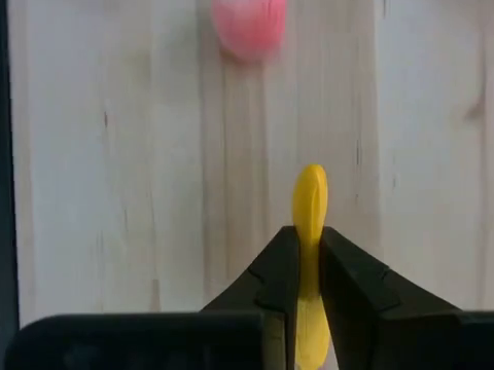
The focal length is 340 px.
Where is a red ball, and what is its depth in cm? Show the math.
Pixel: (249, 20)
Opposite edges: (216, 30), (283, 30)
Size in the image = 283 - 216 = 67 px
True size ~ 2.3 cm
Distance from the camera = focal length * true size / size in the image = 340 * 2.3 / 67 = 11.7 cm
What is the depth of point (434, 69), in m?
0.13
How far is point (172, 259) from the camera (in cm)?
13.1
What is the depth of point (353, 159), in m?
0.13
